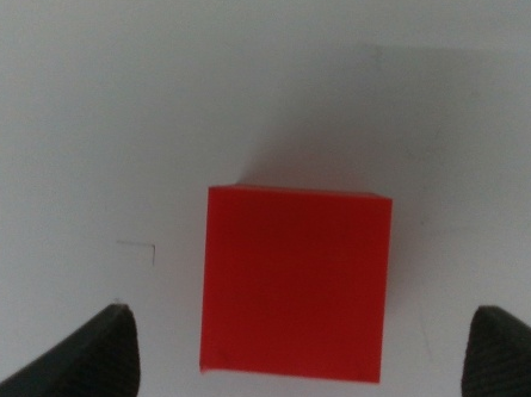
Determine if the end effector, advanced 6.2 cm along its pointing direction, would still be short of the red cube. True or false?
False.
